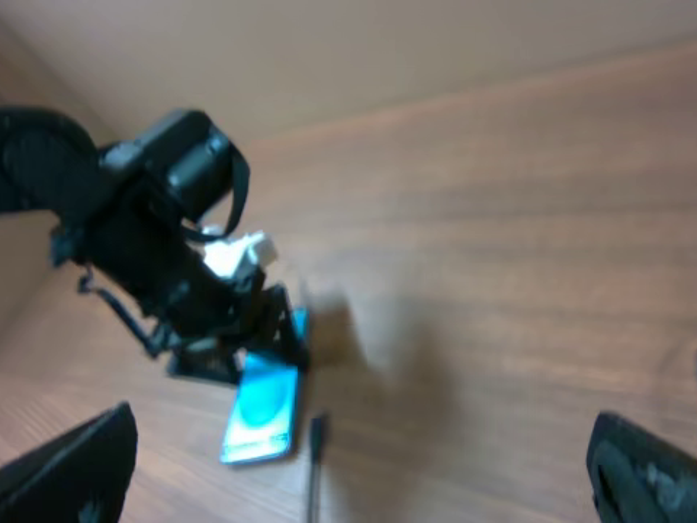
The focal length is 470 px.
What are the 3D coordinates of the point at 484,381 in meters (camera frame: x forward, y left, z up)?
(0.331, -0.097, -0.085)

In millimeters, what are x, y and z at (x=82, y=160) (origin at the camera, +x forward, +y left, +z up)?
(268, 150, 57)

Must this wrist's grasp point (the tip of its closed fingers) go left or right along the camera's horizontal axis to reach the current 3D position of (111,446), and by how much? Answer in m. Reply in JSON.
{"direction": "left", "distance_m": 0.046}

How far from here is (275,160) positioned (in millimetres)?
734

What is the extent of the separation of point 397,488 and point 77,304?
0.630 metres

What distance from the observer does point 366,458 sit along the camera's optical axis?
33.9 centimetres

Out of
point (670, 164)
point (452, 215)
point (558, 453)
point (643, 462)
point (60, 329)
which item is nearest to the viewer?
point (643, 462)

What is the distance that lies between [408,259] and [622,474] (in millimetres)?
369

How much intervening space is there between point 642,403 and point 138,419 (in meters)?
0.456

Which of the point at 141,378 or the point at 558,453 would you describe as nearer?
the point at 558,453

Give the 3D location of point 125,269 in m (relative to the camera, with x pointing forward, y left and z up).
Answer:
(0.306, 0.143, -0.005)

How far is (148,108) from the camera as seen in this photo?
0.891 metres

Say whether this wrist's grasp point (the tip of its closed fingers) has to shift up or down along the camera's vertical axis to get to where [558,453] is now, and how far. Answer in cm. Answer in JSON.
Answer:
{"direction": "down", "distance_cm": 8.1}

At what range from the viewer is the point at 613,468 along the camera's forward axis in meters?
0.084

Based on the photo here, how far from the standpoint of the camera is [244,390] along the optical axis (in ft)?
1.371

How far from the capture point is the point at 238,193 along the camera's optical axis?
0.347m

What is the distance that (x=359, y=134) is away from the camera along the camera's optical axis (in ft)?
2.150

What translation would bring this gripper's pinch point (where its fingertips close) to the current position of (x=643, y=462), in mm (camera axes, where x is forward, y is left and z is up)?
(-20, -46, 2)

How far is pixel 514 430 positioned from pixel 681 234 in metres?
0.186

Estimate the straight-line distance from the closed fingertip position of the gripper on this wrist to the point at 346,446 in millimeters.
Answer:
278

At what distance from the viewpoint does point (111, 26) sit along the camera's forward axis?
76.0cm

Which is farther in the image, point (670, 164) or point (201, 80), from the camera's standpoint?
point (201, 80)

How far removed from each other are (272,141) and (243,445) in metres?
0.532

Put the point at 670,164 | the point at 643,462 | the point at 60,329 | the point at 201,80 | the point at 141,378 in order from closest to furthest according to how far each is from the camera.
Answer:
the point at 643,462
the point at 670,164
the point at 141,378
the point at 60,329
the point at 201,80

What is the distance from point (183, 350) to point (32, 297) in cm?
65.4

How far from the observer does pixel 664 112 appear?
16.09 inches

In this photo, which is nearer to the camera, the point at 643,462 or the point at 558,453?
the point at 643,462
